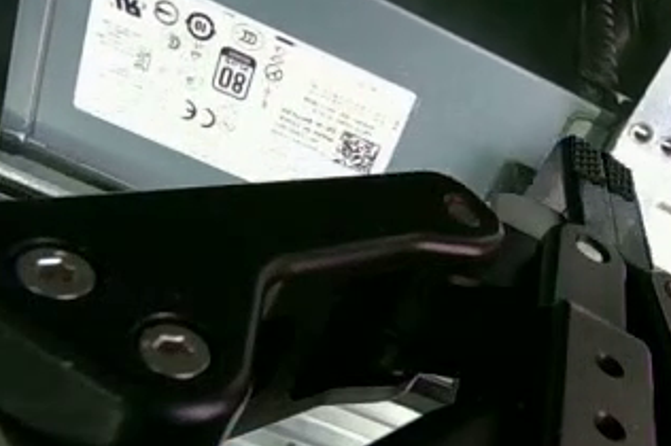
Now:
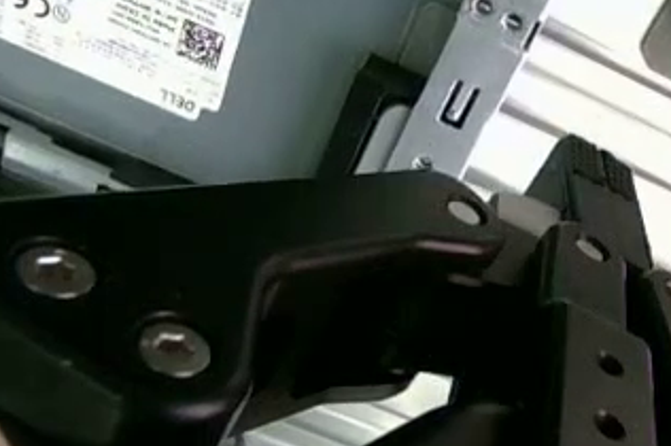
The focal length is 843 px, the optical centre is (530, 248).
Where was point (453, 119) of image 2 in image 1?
hidden
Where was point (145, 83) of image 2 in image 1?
hidden
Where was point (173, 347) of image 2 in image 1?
on the gripper
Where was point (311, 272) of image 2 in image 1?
on the gripper
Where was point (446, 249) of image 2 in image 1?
on the gripper
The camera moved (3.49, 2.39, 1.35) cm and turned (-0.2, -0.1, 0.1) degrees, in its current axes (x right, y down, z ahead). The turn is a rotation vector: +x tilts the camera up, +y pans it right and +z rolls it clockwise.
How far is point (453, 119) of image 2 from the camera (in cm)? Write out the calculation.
In image 1: hidden, so can't triangulate
Depth ≈ 19.0 cm
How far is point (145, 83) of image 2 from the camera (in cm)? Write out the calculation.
In image 1: hidden, so can't triangulate
Depth ≈ 20.5 cm
